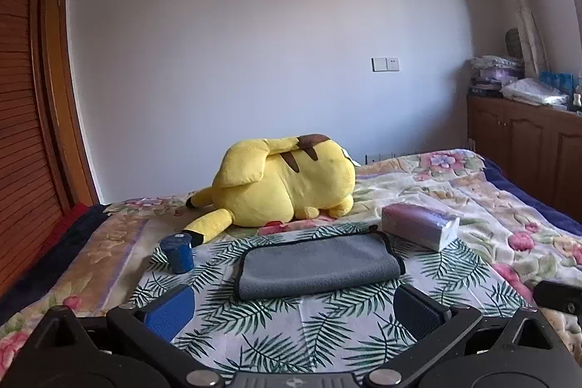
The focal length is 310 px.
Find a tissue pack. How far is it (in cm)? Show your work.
Location: (420, 225)
Opposite edges: (414, 243), (423, 207)
Apparent size = sqrt((423 - 414)**2 + (243 - 207)**2) = 37 px
Real size ~ 7.8 cm
Depth = focal length * real size / apparent size = 310 * 7.8 / 37 = 65.4 cm
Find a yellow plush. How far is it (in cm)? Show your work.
Location: (285, 187)
Opposite edges: (255, 139), (272, 224)
Apparent size = sqrt((272 - 255)**2 + (224 - 139)**2) = 87 px
Real size ~ 23.1 cm
Depth = focal length * real size / apparent size = 310 * 23.1 / 87 = 82.3 cm
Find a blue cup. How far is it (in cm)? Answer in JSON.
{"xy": [177, 254], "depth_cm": 58.7}
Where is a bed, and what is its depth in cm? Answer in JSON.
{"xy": [480, 194], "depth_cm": 85.2}
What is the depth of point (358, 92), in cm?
172.7
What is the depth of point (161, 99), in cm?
163.8
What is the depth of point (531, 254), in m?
0.534
